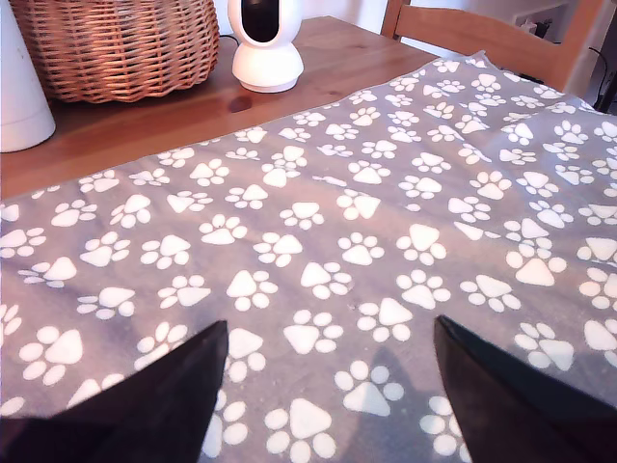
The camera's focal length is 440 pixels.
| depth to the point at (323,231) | 31.5 centimetres |
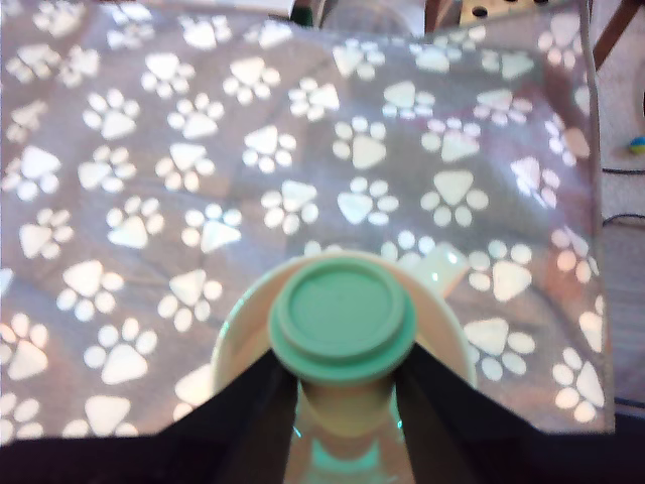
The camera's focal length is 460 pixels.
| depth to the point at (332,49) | 28.9 centimetres |
